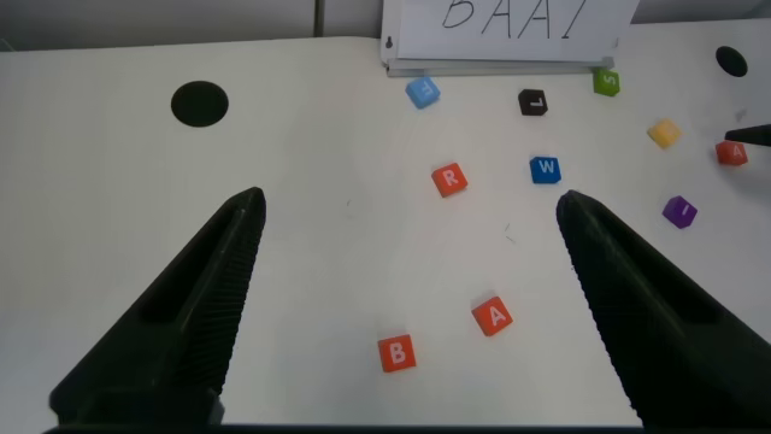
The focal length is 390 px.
Scanning the picture left to right like English text, which would you reach first, the yellow tile at (665, 133) or the block at (398, 355)? the block
Between the block at (398, 355) and the yellow tile at (665, 133), which has the smaller pixel column number, counting from the image's left edge: the block at (398, 355) or the yellow tile at (665, 133)? the block
If this photo were rotated 180 degrees, which would then sit nearer the top edge, the yellow tile at (665, 133) or the block at (398, 355)? the block
